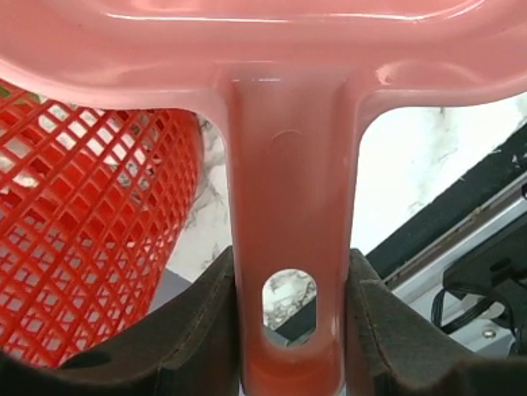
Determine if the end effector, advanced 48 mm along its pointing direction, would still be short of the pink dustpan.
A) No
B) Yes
A
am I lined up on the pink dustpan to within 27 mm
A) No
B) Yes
A
